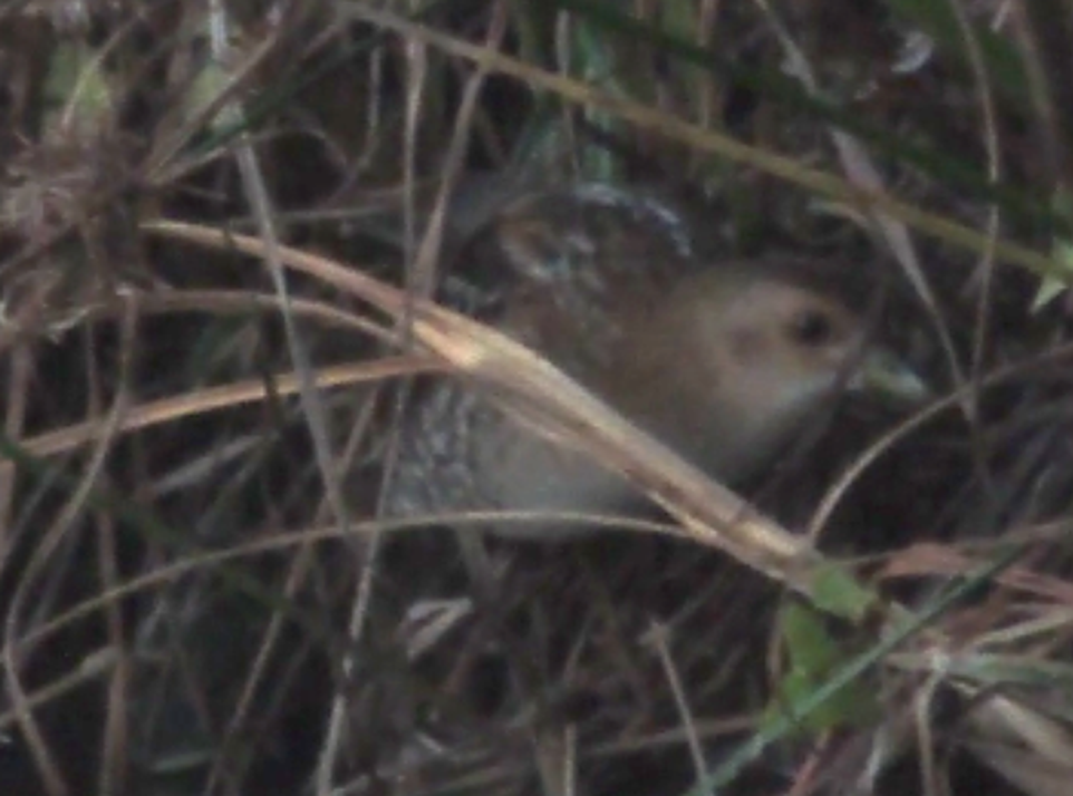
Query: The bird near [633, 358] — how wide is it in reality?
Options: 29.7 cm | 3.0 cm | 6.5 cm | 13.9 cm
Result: 6.5 cm
